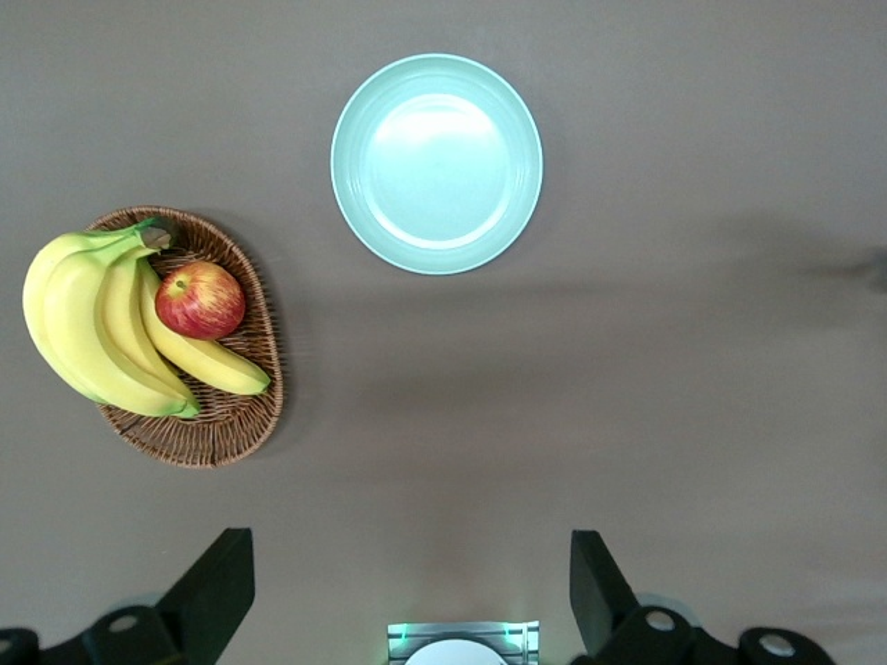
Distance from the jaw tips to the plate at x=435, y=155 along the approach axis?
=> 0.372m
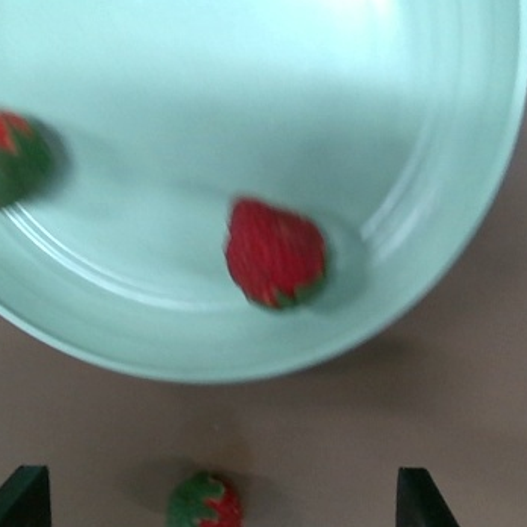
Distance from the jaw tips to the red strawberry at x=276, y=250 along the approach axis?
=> 0.015m
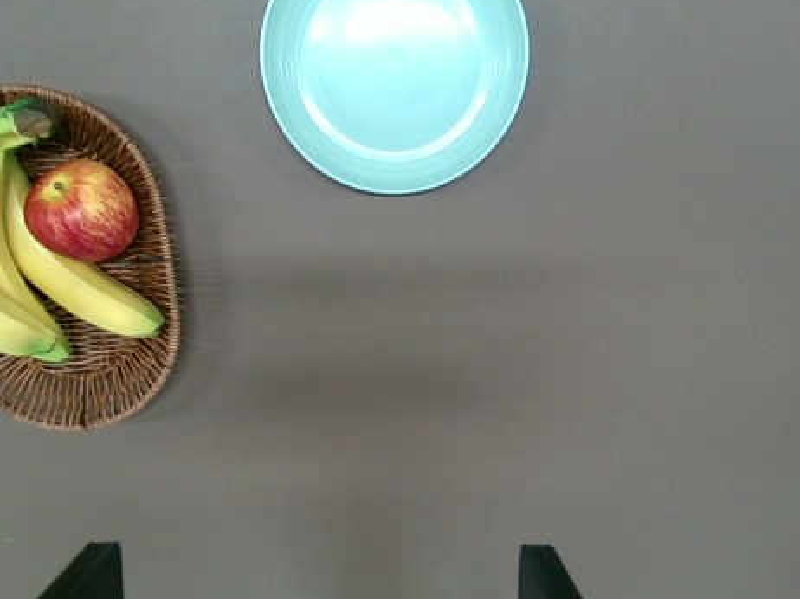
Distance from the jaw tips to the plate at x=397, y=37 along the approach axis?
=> 0.366m
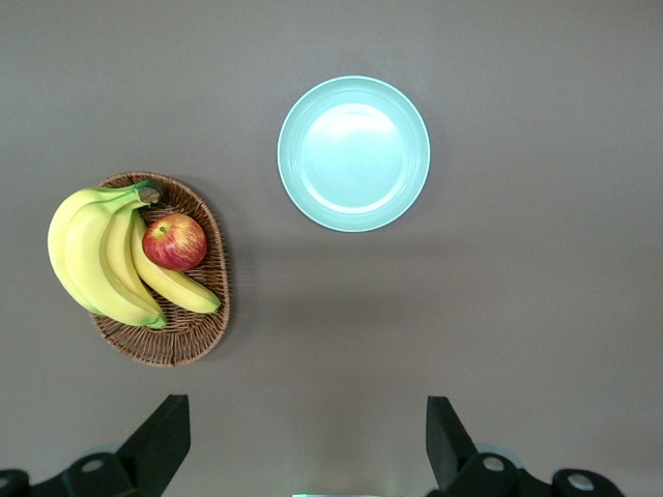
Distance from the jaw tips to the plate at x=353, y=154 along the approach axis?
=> 0.392m
